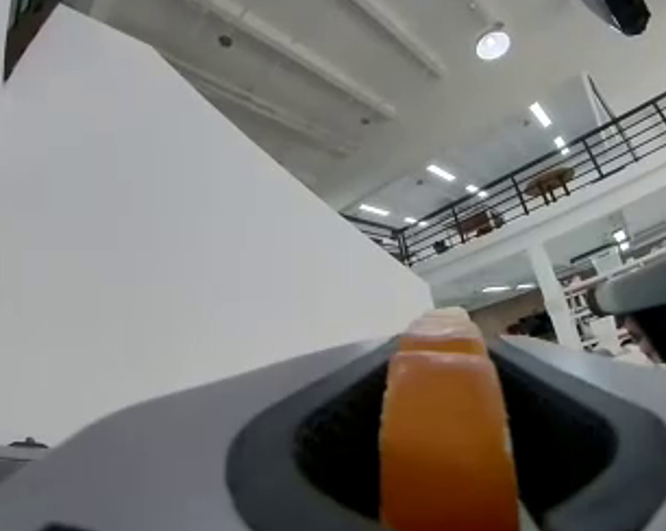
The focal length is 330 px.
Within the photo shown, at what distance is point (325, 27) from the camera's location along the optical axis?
4621 millimetres

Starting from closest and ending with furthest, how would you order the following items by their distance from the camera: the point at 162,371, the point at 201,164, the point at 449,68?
the point at 162,371
the point at 201,164
the point at 449,68

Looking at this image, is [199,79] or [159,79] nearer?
[159,79]

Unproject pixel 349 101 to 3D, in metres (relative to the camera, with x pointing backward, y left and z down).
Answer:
(-6.304, -0.207, -3.343)

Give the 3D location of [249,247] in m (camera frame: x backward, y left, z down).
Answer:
(-2.525, 0.616, -0.125)

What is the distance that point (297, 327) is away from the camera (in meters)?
2.62

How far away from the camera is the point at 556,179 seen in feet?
14.10

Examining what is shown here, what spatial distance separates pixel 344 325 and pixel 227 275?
3.548 feet

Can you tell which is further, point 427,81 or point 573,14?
point 427,81

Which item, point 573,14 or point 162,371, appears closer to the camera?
point 162,371

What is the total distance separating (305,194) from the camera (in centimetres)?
305.5

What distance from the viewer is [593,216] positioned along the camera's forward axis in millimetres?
3596

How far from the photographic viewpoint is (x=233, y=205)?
8.254ft

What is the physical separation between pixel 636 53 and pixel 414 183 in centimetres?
561.5

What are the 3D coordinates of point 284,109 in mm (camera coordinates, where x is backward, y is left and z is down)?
(-6462, 1135, -3118)

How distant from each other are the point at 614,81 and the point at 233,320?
630.8 cm

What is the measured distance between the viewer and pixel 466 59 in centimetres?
520.3

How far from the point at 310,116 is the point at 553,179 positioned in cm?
507.5

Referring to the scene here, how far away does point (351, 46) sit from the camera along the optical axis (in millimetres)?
5014

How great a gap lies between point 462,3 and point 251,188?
15.458ft

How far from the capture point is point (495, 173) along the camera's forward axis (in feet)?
24.93

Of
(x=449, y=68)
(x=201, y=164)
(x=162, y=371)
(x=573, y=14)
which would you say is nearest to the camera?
(x=162, y=371)

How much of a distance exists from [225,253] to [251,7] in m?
4.27
